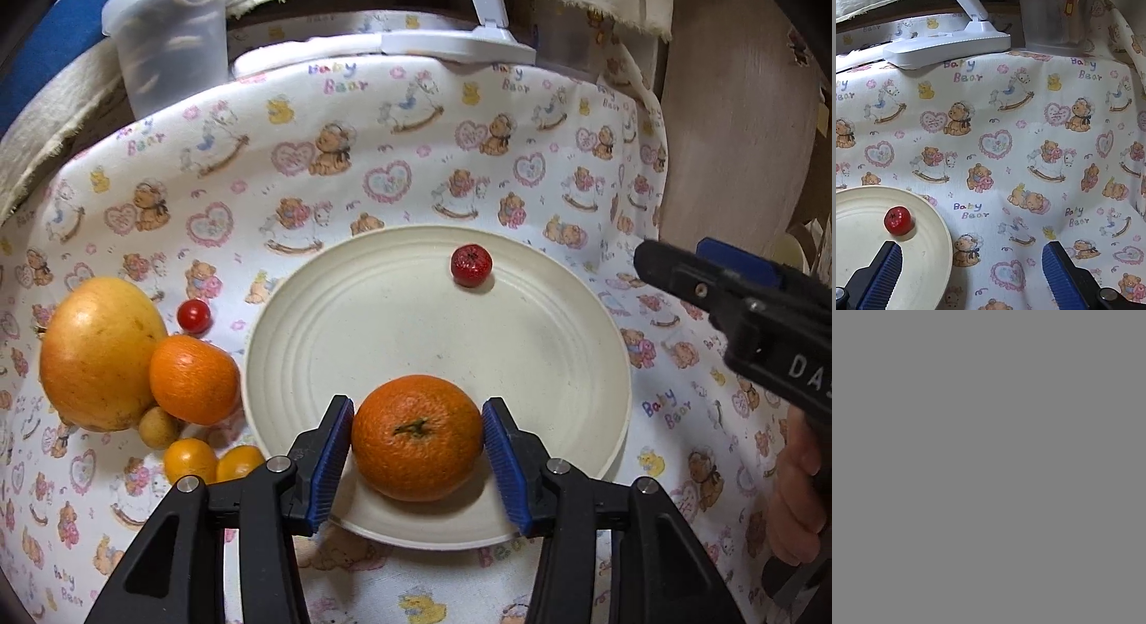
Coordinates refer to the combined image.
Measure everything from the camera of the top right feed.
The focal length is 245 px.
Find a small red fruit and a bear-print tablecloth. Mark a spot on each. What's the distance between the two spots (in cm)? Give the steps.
Small red fruit: at (898, 219), depth ≈ 22.2 cm
Bear-print tablecloth: at (1012, 159), depth ≈ 26.9 cm
Offset in the image plane ≈ 13.0 cm
Depth offset = 26.9 - 22.2 = 4.7 cm
Total distance = √(offset in the image plane² + depth offset²) = √(13.0² + 4.7²) = 13.8 cm
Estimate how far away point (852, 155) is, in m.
0.264
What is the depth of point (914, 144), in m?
0.262
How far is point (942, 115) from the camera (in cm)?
24.5
